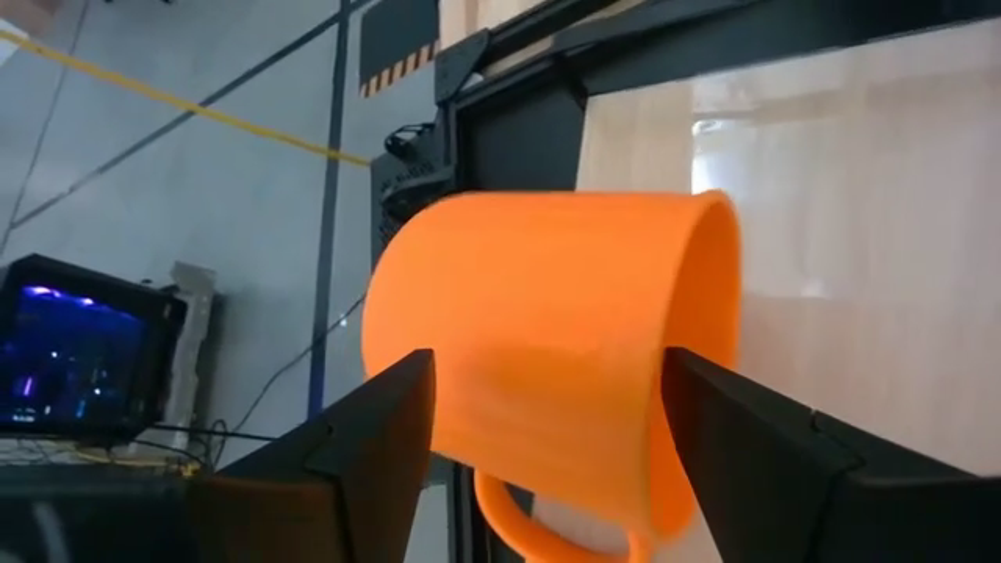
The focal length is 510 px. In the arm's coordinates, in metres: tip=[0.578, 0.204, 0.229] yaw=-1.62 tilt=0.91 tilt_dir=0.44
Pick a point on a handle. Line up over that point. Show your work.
Handle: pixel (534, 540)
Spot straight below the gripper: (554, 376)
Error right in the image ≈ -0.040 m
Error up in the image ≈ -0.035 m
Image right, in the arm's axes = (cos(yaw), sin(yaw)) = (cos(-1.62), sin(-1.62)) = (-0.049, -0.999)
Image up, in the arm's axes = (-sin(yaw), cos(yaw)) = (0.999, -0.049)
Move = error right * image right + error up * image up = -0.040 * (-0.049, -0.999) + (-0.035) * (0.999, -0.049) = (-0.033, 0.042) m
New position = tip + move = (0.578, 0.204) + (-0.033, 0.042) = (0.545, 0.246) m
Length of the move = sqrt((-0.033)^2 + 0.042^2) = 0.053 m
Lined up already (within 0.02 m)? 0.053 >= 0.02, so no
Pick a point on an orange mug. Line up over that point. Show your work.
Orange mug: pixel (543, 283)
Spot straight below the gripper: (554, 376)
Error right in the image ≈ 0.000 m
Error up in the image ≈ 0.022 m
Image right, in the arm's axes = (cos(yaw), sin(yaw)) = (cos(-1.62), sin(-1.62)) = (-0.049, -0.999)
Image up, in the arm's axes = (-sin(yaw), cos(yaw)) = (0.999, -0.049)
Move = error right * image right + error up * image up = 0.000 * (-0.049, -0.999) + 0.022 * (0.999, -0.049) = (0.022, -0.001) m
New position = tip + move = (0.578, 0.204) + (0.022, -0.001) = (0.600, 0.203) m
Length of the move = sqrt(0.022^2 + (-0.001)^2) = 0.022 m
Lined up already (within 0.02 m)? 0.022 >= 0.02, so no
